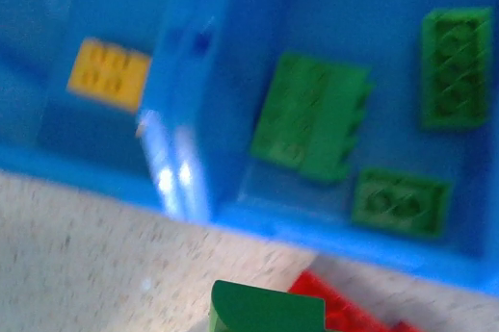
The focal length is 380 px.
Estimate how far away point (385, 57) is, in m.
0.233
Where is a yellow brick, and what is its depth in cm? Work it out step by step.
Pixel: (110, 72)
Endpoints: (101, 100), (119, 46)
Size in pixels = sqrt((119 - 101)**2 + (100 - 46)**2) = 57 px
Physical size ~ 3.5 cm
Distance = focal length * physical size / size in pixels = 380 * 3.5 / 57 = 23.3 cm
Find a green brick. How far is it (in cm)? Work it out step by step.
Pixel: (457, 36)
Endpoints: (457, 9), (457, 128)
Size in pixels = 128 - 9 = 119 px
Physical size ~ 6.9 cm
Distance = focal length * physical size / size in pixels = 380 * 6.9 / 119 = 22.0 cm
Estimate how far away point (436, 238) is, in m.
0.204
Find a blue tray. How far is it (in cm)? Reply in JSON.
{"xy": [215, 36], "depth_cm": 13.4}
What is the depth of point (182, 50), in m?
0.135
